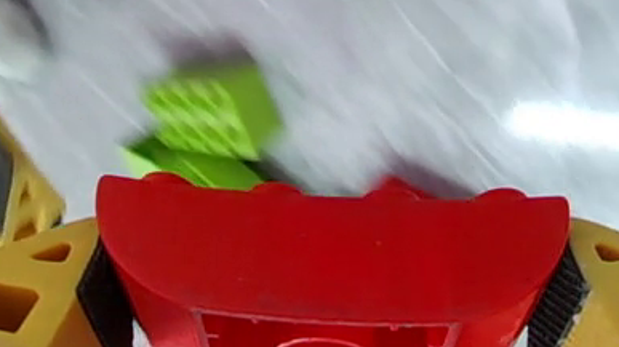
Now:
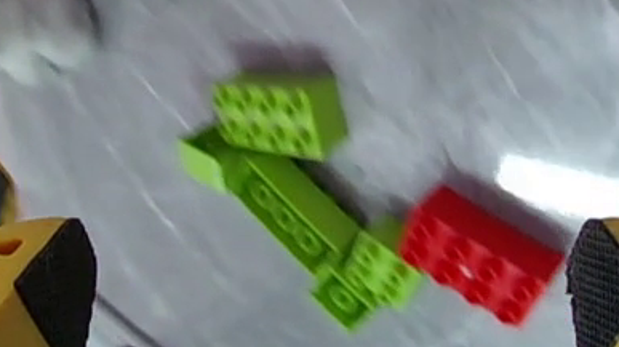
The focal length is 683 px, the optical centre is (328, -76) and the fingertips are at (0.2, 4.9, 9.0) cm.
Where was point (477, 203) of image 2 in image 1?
[426, 191]
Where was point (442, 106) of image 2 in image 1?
[369, 86]
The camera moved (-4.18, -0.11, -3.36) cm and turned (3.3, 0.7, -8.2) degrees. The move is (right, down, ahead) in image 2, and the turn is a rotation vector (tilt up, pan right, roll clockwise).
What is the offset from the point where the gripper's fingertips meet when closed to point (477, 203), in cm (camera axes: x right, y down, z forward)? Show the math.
Match in image 1: (426, 191)
Lens distortion: too large to triangulate
Depth ≈ 25.3 cm
Right of the camera ≈ 6.0 cm
Down from the camera ≈ 11.3 cm
Offset = (right, down, depth) - fingertips = (6.0, 11.3, 25.3) - (0.2, 4.9, 9.0) = (5.8, 6.4, 16.3) cm
Would the fingertips close on that exact spot? no
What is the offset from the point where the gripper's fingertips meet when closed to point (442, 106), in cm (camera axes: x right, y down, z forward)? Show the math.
Match in image 1: (369, 86)
Lens distortion: small
Corrected for the turn = (369, 86) rotated by (-3.3, -0.7, 8.2) degrees = (335, 132)
Shift in x = 335 - 442 = -107 px
Pixels from centre = 335 - 328 = 7 px
Depth = (focal length · move right - pixels from centre · move ahead) / shift = (683 · (-4.18) - 7 · (-3.36)) / (-107) = (-2854.94 - (-23.52)) / (-107) = -2831.42 / (-107) = 26.5 cm
Right of the camera ≈ 4.6 cm
Down from the camera ≈ 7.3 cm
Offset = (right, down, depth) - fingertips = (4.6, 7.3, 26.5) - (0.2, 4.9, 9.0) = (4.4, 2.4, 17.5) cm
Would the fingertips close on that exact spot? no
